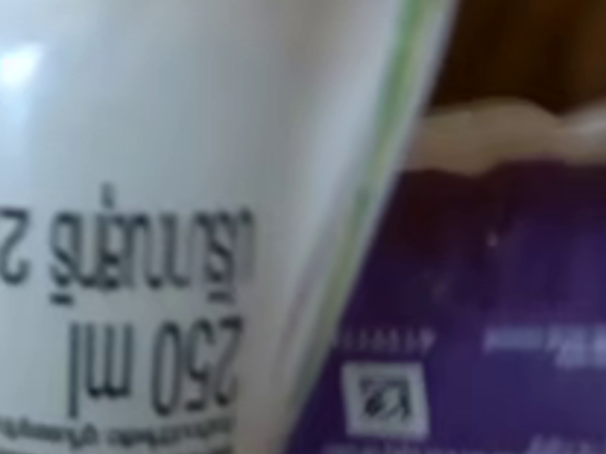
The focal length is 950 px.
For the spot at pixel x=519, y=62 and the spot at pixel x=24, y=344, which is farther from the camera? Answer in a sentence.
It would be the spot at pixel x=519, y=62.

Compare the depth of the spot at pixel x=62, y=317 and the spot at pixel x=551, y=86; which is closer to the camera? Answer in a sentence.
The spot at pixel x=62, y=317 is in front.

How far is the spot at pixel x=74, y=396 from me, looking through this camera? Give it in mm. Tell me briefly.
Looks like 54 mm.

